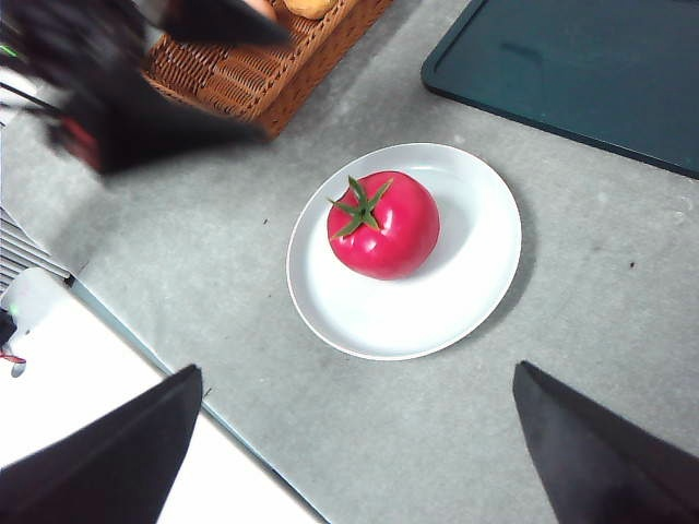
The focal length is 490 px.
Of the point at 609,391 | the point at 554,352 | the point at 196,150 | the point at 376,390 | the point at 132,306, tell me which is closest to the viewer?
the point at 196,150

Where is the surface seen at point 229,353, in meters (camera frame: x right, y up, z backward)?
(-0.107, -0.077, -0.410)

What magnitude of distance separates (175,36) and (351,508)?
1.031 ft

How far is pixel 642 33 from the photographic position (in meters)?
0.398

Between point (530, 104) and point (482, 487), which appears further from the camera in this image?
point (530, 104)

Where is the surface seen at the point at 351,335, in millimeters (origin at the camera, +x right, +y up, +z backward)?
(-5, -57, -371)

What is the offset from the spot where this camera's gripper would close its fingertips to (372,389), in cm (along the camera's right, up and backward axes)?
(1.0, -6.3, -23.2)

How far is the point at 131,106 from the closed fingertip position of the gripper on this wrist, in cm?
17.9

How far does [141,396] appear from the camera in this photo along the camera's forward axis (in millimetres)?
104

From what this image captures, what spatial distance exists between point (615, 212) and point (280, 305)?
26.5 centimetres

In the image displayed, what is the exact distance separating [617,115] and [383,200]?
19.5 cm

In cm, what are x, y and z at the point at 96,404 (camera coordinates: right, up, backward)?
(-22.7, -12.5, -43.0)

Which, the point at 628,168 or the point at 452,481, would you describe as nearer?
the point at 452,481

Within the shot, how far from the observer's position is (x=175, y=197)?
0.513 meters

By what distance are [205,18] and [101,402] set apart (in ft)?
1.085

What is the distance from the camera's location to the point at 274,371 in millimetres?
388

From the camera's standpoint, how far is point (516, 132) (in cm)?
40.4

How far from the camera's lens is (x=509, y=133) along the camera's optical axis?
40.6 centimetres

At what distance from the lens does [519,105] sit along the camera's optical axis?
40.8 centimetres

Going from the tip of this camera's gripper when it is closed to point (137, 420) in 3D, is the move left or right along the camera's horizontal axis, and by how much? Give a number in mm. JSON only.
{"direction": "left", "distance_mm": 42}

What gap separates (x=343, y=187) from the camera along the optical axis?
1.405 ft

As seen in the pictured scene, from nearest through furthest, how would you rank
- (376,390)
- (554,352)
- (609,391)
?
1. (609,391)
2. (554,352)
3. (376,390)

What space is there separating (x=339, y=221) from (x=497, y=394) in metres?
0.159

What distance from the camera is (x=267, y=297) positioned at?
0.420 metres

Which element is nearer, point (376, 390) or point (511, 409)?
point (511, 409)

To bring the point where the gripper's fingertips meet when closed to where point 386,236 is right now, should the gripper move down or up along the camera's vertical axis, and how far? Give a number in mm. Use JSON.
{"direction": "up", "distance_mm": 46}
